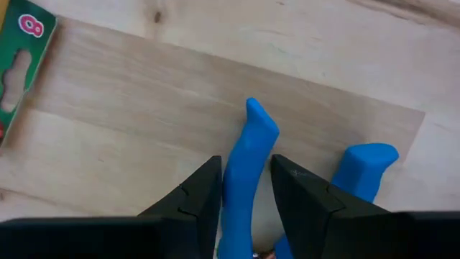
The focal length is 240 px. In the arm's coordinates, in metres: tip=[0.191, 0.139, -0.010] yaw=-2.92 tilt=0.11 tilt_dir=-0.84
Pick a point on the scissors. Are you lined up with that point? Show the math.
Scissors: pixel (247, 169)
Spot straight below the gripper: (251, 168)
Error right in the picture ≈ -0.002 m
Error up in the picture ≈ 0.004 m
Picture right, in the arm's axes = (cos(yaw), sin(yaw)) = (cos(-2.92), sin(-2.92)) = (-0.976, -0.220)
Picture up, in the arm's axes = (-sin(yaw), cos(yaw)) = (0.220, -0.976)
Move = error right × picture right + error up × picture up = -0.002 × (-0.976, -0.220) + 0.004 × (0.220, -0.976) = (0.003, -0.003) m
Target = tip + move = (0.191, 0.139) + (0.003, -0.003) = (0.194, 0.136) m
Length of the move = √(0.003² + (-0.003)²) = 0.004 m
Lined up (within 0.02 m)? 0.004 < 0.02, so yes
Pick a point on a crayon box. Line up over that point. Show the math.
Crayon box: pixel (21, 68)
Spot straight below the gripper: (251, 168)
Error right in the picture ≈ -0.102 m
Error up in the picture ≈ 0.046 m
Picture right, in the arm's axes = (cos(yaw), sin(yaw)) = (cos(-2.92), sin(-2.92)) = (-0.976, -0.220)
Picture up, in the arm's axes = (-sin(yaw), cos(yaw)) = (0.220, -0.976)
Move = error right × picture right + error up × picture up = -0.102 × (-0.976, -0.220) + 0.046 × (0.220, -0.976) = (0.110, -0.022) m
Target = tip + move = (0.191, 0.139) + (0.110, -0.022) = (0.301, 0.117) m
Length of the move = √(0.110² + (-0.022)²) = 0.112 m
Lined up before the move (within 0.02 m)? 0.112 ≥ 0.02, so no
